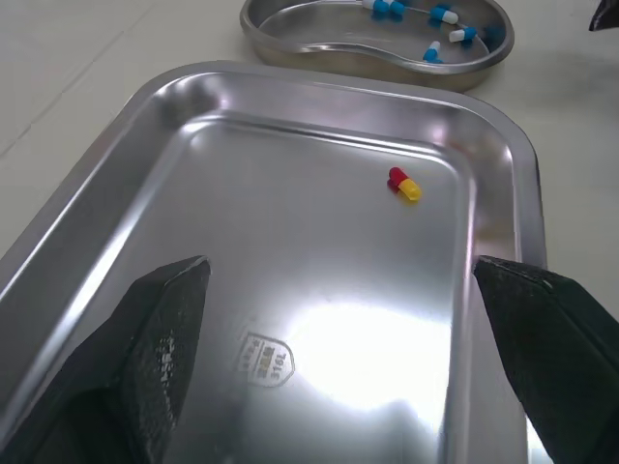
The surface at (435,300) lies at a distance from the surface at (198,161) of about 151 mm.
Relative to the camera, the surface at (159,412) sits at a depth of 65 mm.
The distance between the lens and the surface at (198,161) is 223 mm.
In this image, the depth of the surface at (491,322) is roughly 91 mm.
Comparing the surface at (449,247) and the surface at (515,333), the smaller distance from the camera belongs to the surface at (515,333).
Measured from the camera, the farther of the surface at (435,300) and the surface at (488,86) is the surface at (488,86).
